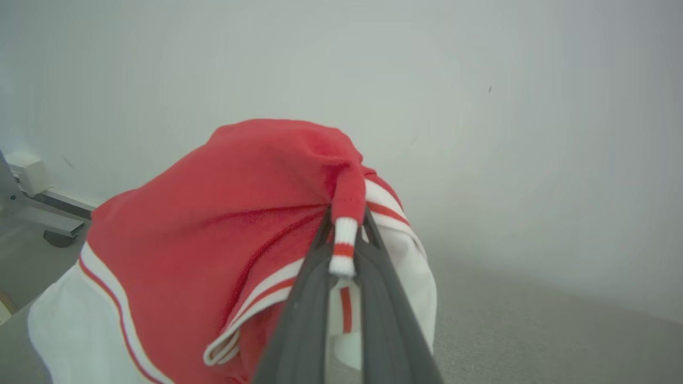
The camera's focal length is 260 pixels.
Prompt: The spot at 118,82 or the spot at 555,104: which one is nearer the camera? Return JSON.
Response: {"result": "spot at 555,104"}

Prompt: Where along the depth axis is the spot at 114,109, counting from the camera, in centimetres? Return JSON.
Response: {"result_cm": 50.5}

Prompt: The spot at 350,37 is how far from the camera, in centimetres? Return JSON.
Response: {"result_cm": 39.9}

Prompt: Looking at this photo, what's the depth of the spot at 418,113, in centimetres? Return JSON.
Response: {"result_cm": 43.6}

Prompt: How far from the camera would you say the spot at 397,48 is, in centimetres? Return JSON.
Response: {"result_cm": 39.8}

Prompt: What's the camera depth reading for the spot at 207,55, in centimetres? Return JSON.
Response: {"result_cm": 43.7}

